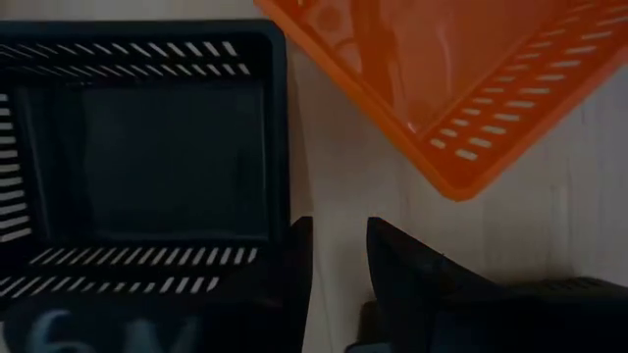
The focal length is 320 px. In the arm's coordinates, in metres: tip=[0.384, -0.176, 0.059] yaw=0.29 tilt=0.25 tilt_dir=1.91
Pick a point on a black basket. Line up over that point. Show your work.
Black basket: pixel (144, 200)
Spot straight below the gripper: (336, 201)
Error right in the image: about -0.107 m
Error up in the image: about 0.002 m
Image right, in the arm's axes = (cos(yaw), sin(yaw)) = (cos(0.29), sin(0.29)) = (0.958, 0.286)
Image up, in the arm's axes = (-sin(yaw), cos(yaw)) = (-0.286, 0.958)
Move = error right * image right + error up * image up = -0.107 * (0.958, 0.286) + 0.002 * (-0.286, 0.958) = (-0.103, -0.029) m
Target = tip + move = (0.384, -0.176) + (-0.103, -0.029) = (0.281, -0.205) m
Distance to move = sqrt((-0.103)^2 + (-0.029)^2) = 0.107 m
Lined up already (within 0.02 m)? 0.107 >= 0.02, so no
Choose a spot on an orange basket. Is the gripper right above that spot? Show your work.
Orange basket: pixel (465, 72)
Spot straight below the gripper: (336, 201)
Error right in the image: about 0.065 m
Error up in the image: about 0.067 m
Image right, in the arm's axes = (cos(yaw), sin(yaw)) = (cos(0.29), sin(0.29)) = (0.958, 0.286)
Image up, in the arm's axes = (-sin(yaw), cos(yaw)) = (-0.286, 0.958)
Move = error right * image right + error up * image up = 0.065 * (0.958, 0.286) + 0.067 * (-0.286, 0.958) = (0.043, 0.083) m
Target = tip + move = (0.384, -0.176) + (0.043, 0.083) = (0.427, -0.093) m
Distance to move = sqrt(0.043^2 + 0.083^2) = 0.093 m
Lined up (within 0.02 m)? 0.093 >= 0.02, so no
